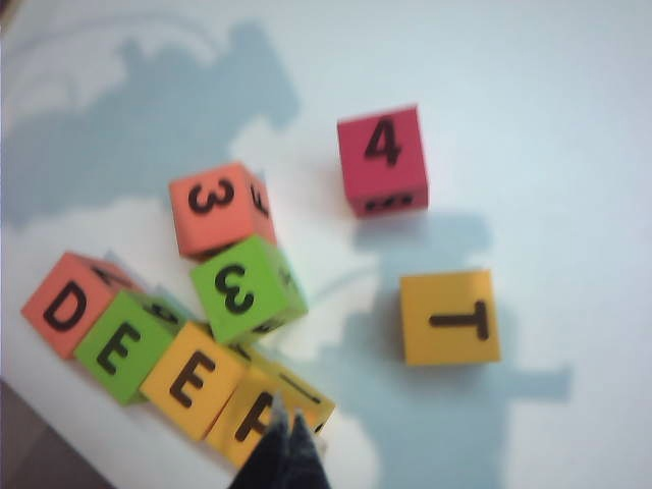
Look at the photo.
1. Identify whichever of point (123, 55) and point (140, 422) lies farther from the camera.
point (123, 55)
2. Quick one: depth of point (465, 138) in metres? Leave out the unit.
0.326
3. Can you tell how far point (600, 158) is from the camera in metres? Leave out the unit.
0.305
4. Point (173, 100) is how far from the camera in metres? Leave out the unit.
0.379
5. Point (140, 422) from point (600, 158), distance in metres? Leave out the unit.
0.364
